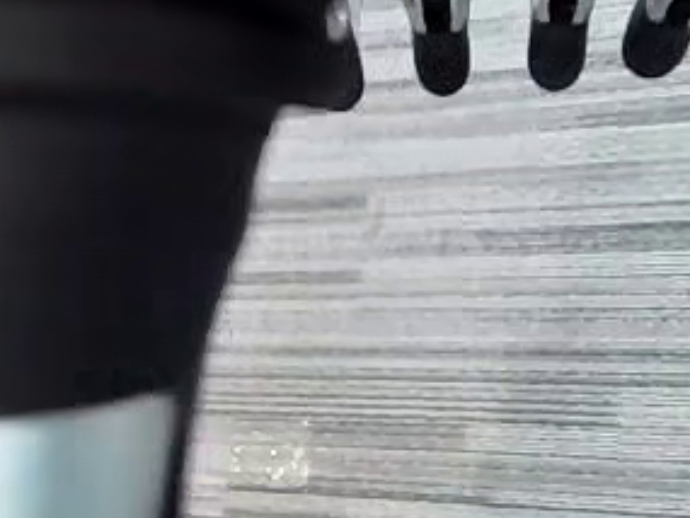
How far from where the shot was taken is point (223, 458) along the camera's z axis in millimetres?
548

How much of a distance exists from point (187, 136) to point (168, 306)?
0.048 ft

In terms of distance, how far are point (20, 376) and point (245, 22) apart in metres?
0.034

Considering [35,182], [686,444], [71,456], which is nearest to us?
[35,182]

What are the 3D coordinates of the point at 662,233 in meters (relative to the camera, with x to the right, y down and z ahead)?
(0.216, -0.017, 0.474)

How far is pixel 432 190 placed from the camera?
0.536m

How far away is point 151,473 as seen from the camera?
0.284ft

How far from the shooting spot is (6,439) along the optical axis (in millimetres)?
76

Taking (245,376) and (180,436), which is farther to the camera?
(245,376)

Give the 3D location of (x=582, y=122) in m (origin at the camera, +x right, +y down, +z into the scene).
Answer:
(0.172, -0.100, 0.511)

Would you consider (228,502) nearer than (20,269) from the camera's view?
No

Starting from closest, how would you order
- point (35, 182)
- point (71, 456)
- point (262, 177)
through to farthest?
point (35, 182) → point (71, 456) → point (262, 177)

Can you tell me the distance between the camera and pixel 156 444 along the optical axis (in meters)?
0.086

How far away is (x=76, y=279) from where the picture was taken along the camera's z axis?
0.189 feet

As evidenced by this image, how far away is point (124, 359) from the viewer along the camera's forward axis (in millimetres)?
64

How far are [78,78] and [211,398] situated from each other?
0.529 metres

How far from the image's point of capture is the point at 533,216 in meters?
0.505

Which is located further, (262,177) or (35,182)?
(262,177)

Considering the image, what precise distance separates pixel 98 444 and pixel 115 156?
3.6cm

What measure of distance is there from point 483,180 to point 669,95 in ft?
0.483

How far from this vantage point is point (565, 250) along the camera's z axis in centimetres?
49.3

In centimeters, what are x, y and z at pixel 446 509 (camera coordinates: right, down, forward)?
(6.7, 16.4, 47.7)

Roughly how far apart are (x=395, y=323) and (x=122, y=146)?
18.55 inches
